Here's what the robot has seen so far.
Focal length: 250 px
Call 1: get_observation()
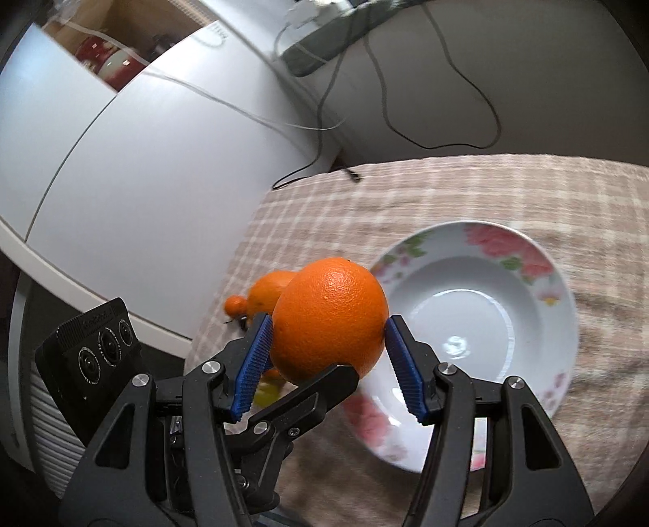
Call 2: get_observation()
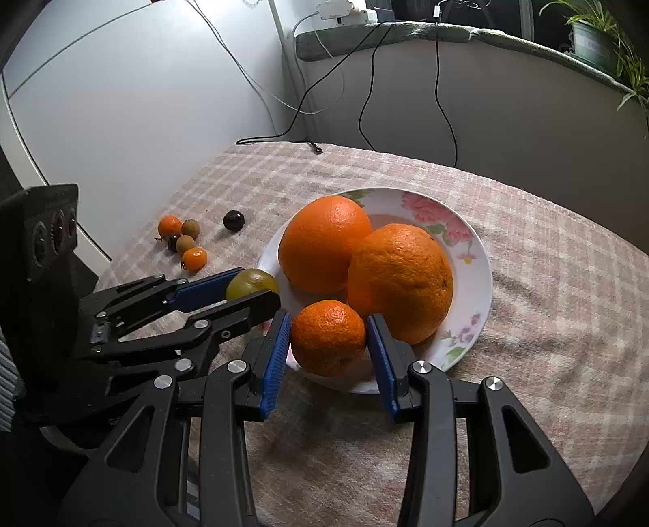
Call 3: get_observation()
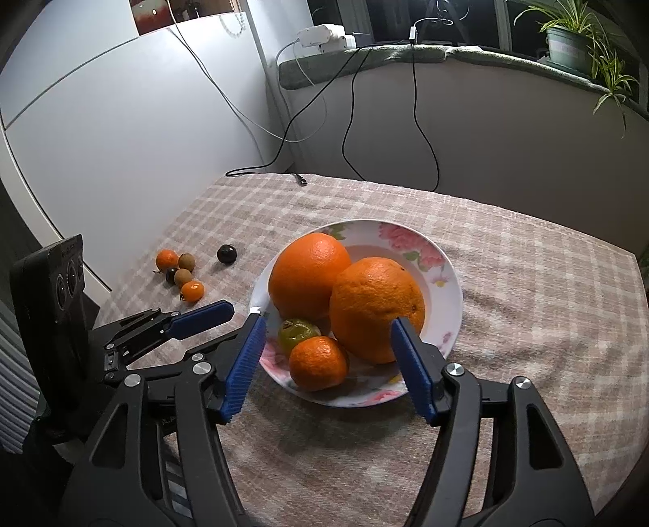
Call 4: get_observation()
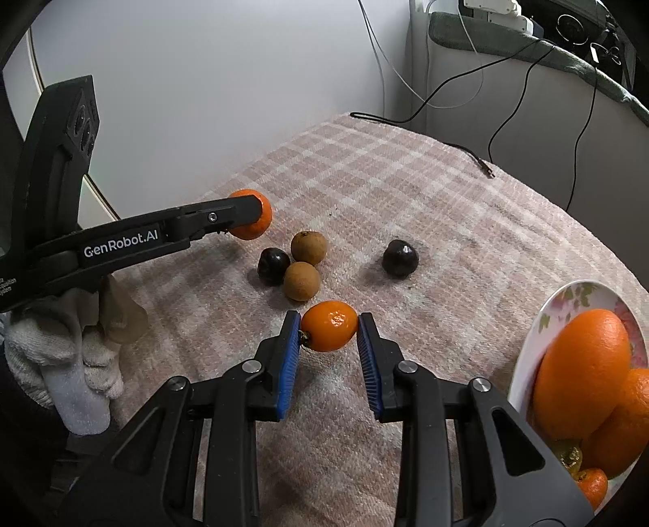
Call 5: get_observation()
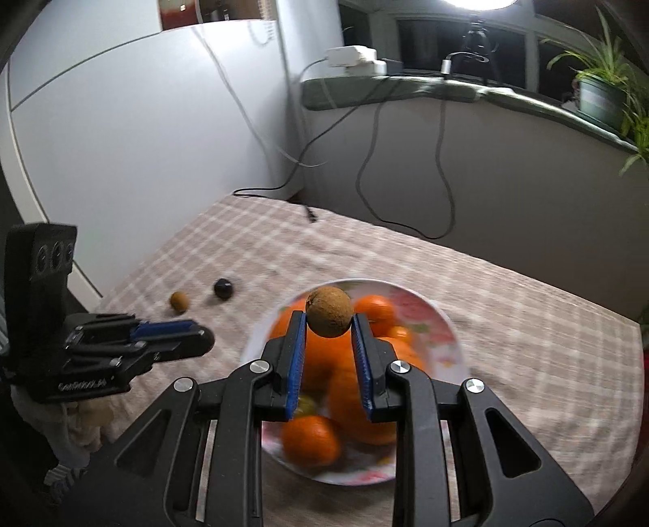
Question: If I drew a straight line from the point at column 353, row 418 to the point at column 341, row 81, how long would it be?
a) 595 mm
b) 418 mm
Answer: a) 595 mm

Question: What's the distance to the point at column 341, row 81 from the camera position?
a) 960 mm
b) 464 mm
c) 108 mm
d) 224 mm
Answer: b) 464 mm

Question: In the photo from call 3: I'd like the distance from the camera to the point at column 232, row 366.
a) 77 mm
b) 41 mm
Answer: a) 77 mm

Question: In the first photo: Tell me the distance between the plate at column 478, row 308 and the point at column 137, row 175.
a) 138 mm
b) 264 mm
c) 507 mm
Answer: c) 507 mm

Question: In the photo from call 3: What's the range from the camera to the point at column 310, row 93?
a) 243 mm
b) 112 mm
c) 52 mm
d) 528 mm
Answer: d) 528 mm

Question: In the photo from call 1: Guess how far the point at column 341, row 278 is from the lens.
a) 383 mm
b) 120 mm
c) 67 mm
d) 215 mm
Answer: b) 120 mm

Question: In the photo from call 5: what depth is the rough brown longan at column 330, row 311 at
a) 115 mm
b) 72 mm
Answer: a) 115 mm

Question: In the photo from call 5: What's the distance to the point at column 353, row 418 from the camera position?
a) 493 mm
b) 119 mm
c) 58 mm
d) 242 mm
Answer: b) 119 mm

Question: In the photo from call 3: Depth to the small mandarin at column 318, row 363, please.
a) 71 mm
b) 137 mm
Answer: b) 137 mm

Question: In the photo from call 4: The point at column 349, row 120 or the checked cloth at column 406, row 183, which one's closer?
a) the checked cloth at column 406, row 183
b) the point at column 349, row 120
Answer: a) the checked cloth at column 406, row 183

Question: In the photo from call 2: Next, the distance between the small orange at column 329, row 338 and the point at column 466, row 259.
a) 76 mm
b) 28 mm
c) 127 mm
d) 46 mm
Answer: c) 127 mm

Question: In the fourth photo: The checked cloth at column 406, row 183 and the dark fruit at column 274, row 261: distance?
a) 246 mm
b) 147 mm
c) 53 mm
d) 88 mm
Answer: b) 147 mm

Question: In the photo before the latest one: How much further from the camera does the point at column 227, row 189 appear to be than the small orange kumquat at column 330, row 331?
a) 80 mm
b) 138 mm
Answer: b) 138 mm

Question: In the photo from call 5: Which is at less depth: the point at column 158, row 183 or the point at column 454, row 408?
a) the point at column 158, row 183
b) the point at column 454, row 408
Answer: b) the point at column 454, row 408

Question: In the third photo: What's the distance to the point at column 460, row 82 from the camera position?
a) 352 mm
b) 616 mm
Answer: a) 352 mm

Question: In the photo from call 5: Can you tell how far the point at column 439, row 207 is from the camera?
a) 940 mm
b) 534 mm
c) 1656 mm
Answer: b) 534 mm

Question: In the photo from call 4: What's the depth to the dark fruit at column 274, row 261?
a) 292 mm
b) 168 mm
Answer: b) 168 mm

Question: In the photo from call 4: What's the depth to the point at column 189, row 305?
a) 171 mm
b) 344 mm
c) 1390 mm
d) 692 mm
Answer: a) 171 mm

